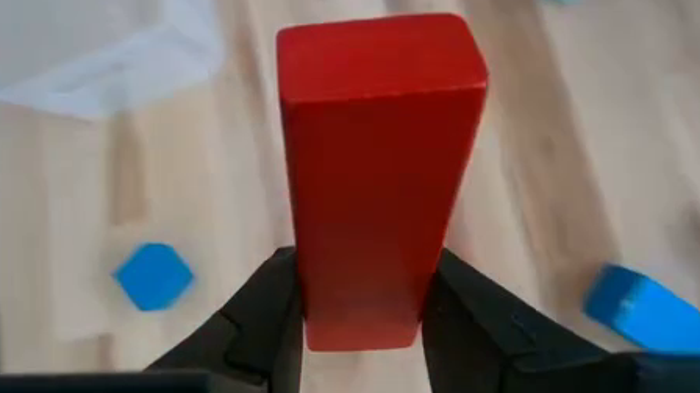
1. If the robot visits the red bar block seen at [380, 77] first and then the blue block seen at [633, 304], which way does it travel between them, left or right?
Right.
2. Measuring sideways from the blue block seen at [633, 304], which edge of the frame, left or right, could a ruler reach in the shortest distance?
Right.
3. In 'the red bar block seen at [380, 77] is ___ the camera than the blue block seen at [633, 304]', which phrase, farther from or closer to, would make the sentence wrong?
Farther from.
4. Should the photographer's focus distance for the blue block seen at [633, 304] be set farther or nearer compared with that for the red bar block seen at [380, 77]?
Farther.
